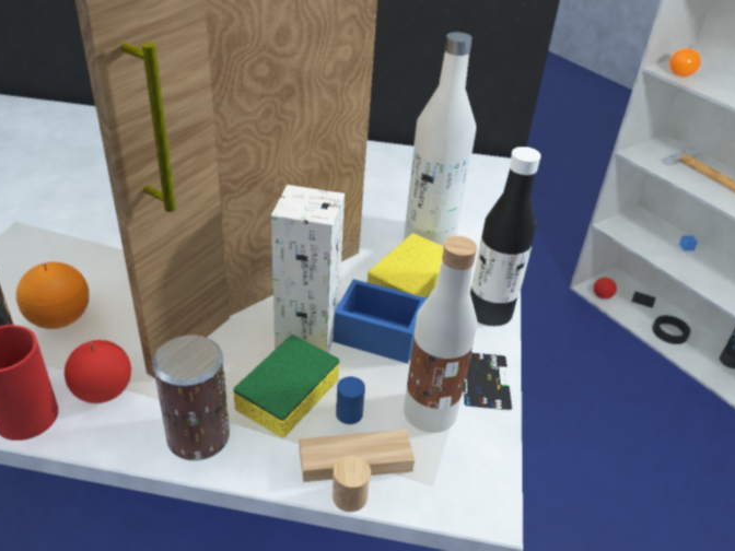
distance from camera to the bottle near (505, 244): 83.6 centimetres
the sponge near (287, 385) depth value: 77.1 centimetres
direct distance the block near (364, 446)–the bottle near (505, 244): 28.5 centimetres
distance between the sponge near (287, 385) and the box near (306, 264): 13.2 centimetres
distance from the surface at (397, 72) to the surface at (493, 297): 49.4 centimetres
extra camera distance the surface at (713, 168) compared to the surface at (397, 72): 75.5 centimetres
